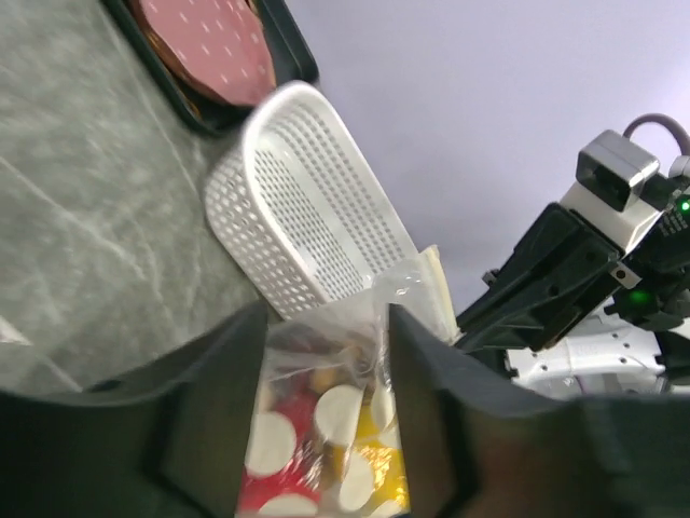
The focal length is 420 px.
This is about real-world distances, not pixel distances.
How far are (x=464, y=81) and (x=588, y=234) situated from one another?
1.641 feet

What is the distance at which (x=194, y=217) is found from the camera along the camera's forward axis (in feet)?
1.293

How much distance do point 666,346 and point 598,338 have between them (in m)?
0.078

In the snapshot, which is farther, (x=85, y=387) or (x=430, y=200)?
(x=430, y=200)

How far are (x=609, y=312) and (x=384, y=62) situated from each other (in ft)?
1.740

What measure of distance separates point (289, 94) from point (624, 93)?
54.9cm

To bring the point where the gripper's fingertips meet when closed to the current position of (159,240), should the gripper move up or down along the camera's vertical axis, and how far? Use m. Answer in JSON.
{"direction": "up", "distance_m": 0.036}

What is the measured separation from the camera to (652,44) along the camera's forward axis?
0.607m

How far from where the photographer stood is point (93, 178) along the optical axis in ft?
1.050

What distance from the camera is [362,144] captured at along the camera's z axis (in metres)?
0.807

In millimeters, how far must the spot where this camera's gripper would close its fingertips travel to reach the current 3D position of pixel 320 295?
232

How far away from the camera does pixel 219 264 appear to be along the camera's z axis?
15.88 inches

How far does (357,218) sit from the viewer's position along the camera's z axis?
1.949 feet

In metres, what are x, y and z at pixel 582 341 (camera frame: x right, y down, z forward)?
(0.336, 0.112, 0.588)

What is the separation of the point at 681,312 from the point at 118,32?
1.834 ft

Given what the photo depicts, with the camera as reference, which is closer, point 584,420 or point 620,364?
point 584,420

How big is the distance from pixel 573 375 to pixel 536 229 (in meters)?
0.378

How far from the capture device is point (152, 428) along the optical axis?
63 mm

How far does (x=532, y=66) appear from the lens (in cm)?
66.1

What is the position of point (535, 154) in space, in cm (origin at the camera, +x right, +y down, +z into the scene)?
(34.0, -18.9, 74.3)

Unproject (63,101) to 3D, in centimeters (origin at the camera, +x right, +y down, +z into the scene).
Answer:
(-21.3, -12.1, 31.7)

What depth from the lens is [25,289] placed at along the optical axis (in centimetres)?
26.1

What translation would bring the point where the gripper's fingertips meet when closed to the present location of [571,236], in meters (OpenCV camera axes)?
(0.166, -0.035, 0.144)

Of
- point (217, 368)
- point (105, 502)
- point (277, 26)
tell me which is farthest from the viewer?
point (277, 26)

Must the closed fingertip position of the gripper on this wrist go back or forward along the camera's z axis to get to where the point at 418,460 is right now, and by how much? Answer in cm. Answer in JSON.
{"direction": "back", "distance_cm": 6.0}

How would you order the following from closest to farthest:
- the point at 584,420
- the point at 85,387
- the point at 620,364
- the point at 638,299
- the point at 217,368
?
the point at 584,420 < the point at 217,368 < the point at 85,387 < the point at 638,299 < the point at 620,364

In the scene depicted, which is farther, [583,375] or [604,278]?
[583,375]
